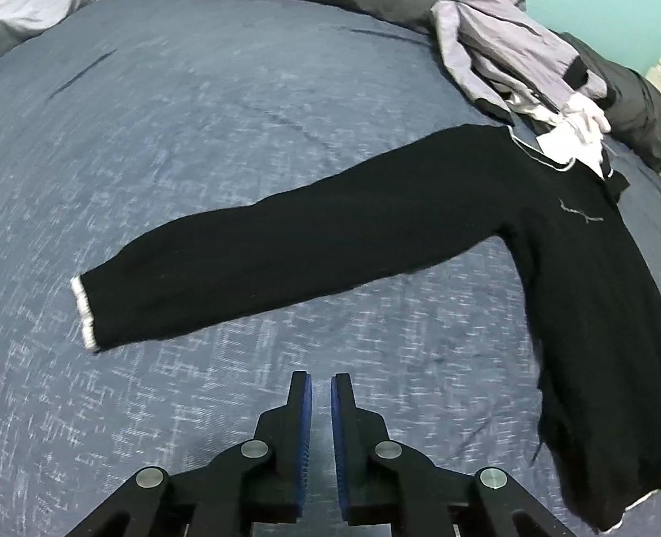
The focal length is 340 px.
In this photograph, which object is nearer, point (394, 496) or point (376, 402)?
point (394, 496)

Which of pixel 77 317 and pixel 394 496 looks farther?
pixel 77 317

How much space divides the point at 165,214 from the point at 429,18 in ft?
2.695

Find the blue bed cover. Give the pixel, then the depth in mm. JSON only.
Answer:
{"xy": [152, 146], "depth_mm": 270}

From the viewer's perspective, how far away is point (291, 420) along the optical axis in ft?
0.296

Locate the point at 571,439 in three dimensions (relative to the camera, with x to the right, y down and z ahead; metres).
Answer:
(0.215, 0.145, 0.215)

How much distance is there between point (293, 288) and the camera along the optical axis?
23.4 centimetres

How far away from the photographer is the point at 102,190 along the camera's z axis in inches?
8.98

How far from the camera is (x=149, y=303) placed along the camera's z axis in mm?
190

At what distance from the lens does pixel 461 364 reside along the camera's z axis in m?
0.260

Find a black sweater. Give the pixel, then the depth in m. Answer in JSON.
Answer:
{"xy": [590, 268], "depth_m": 0.357}

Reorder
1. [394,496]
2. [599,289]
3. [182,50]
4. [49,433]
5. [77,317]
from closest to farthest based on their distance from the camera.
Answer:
[394,496] → [49,433] → [77,317] → [599,289] → [182,50]

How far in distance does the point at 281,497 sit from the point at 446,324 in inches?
9.40

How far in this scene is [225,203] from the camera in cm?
26.2

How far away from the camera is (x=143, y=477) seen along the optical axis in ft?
0.189

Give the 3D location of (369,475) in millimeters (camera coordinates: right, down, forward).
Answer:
(10, 49, 70)

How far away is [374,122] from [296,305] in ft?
0.893

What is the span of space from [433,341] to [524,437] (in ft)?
0.398

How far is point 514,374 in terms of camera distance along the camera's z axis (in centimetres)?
26.5
